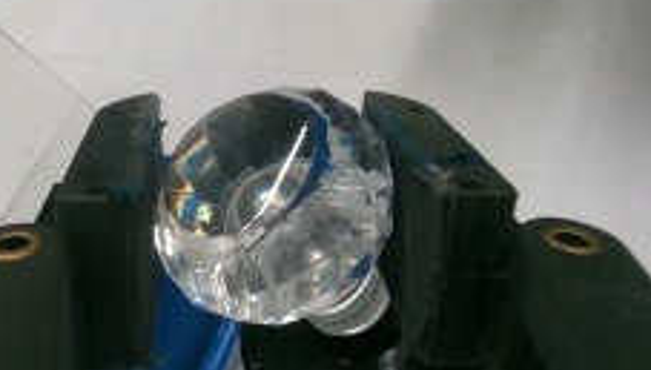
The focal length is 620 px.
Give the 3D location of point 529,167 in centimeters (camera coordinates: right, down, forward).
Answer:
(7.5, -0.6, 24.7)

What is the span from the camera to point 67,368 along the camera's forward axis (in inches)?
2.24

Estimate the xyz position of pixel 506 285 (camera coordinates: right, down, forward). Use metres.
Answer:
(0.023, 0.013, 0.085)

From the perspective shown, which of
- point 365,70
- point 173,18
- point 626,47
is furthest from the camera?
point 173,18

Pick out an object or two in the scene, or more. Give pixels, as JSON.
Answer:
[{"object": "faceted clear crystal knob", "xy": [276, 216]}]

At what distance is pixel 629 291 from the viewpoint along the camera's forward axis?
0.246 ft

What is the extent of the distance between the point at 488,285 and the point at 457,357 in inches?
0.48

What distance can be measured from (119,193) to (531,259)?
0.052 meters

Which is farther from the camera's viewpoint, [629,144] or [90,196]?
[629,144]

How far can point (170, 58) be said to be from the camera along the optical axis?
0.332 meters

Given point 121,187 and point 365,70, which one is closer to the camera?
point 121,187

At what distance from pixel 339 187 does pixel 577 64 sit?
0.210 metres

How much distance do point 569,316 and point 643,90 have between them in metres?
0.213

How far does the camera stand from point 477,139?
0.259 m

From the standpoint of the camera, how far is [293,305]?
0.292 feet

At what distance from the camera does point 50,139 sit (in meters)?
0.256

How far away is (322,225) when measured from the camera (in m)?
0.088

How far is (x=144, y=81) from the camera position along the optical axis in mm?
327
